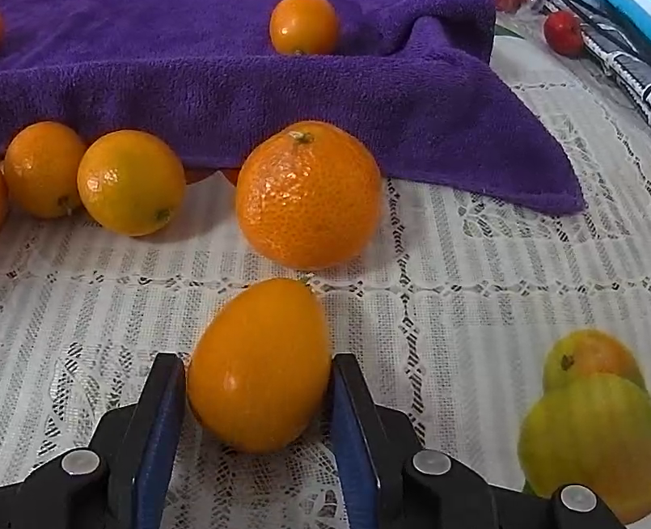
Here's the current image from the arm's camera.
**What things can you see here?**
Orange citrus fruits, purple towel, patterned cloth, gripper jaws, small red fruit

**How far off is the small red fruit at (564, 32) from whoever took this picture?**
25.2 cm.

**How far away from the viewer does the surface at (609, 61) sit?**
23.9 cm.

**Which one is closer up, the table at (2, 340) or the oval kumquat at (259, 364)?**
The oval kumquat.

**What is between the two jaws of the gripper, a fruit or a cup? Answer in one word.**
Fruit

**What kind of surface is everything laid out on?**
Everything is laid out on a whitish, lace-patterned tablecloth with fruit printed on it.

